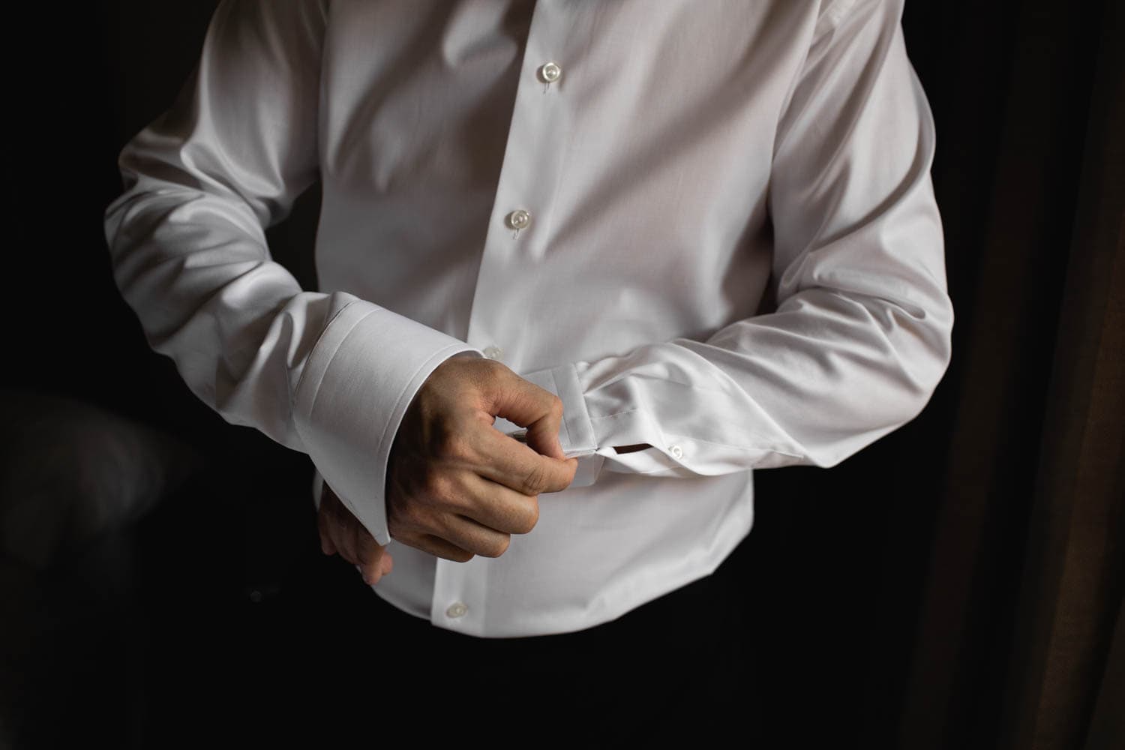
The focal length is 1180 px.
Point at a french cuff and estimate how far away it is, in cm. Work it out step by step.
Position in the image: (364, 400)
Edges: (341, 499), (386, 310)
Apparent span = √((386 − 341)² + (499 − 310)²) = 194 px
Actual span ≈ 12.0 cm
Distance from the camera = focal length × actual span ÷ apparent span = 1180 × 12.0 ÷ 194 = 73.0 cm
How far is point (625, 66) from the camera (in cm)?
80.6
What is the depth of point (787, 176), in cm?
81.6
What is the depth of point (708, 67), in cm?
80.6
